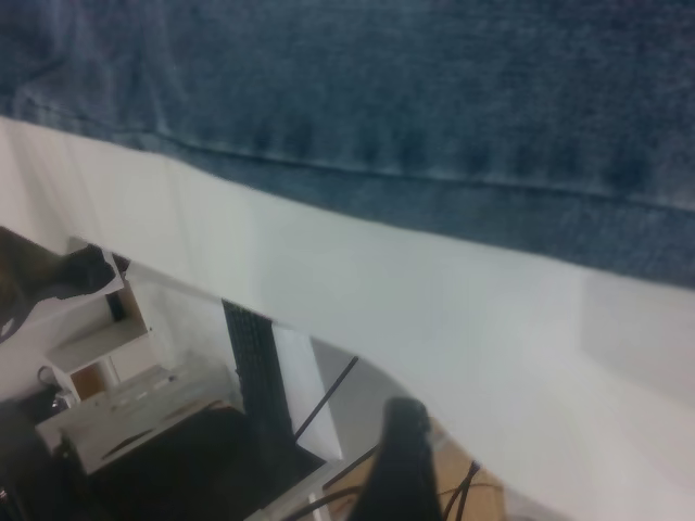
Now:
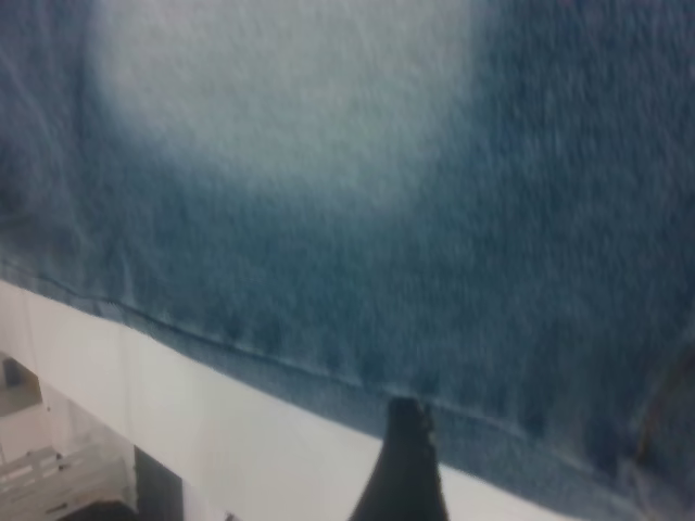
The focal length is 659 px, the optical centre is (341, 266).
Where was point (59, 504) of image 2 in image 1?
[172, 412]
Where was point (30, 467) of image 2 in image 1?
[142, 383]
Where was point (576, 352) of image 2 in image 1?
out of view
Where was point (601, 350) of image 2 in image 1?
out of view
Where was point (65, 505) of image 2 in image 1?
[178, 412]
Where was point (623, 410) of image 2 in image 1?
out of view
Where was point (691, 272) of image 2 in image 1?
out of view
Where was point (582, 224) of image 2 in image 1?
out of view
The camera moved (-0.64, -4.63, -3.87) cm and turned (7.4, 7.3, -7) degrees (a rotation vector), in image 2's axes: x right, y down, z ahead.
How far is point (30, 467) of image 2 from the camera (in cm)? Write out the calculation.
Same point in image 1: (142, 383)
Lens distortion: small
With the camera's turn undone = (142, 383) rotated by (-7.4, -7.3, 7) degrees = (19, 449)
Disparity in y = 449 − 467 = -18 px
Pixels from centre = 449 − 266 = 183 px
Depth = (focal length × move down − pixels from centre × move ahead) ÷ disparity = (659 × (-4.63) − 183 × (-3.87)) ÷ (-18) = (-3051.17 − (-708.21)) ÷ (-18) = -2342.96 ÷ (-18) = 130.2 cm
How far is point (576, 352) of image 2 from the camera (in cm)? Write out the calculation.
Same point in image 1: out of view, so can't triangulate
Depth by eye ≈ 14.8 cm
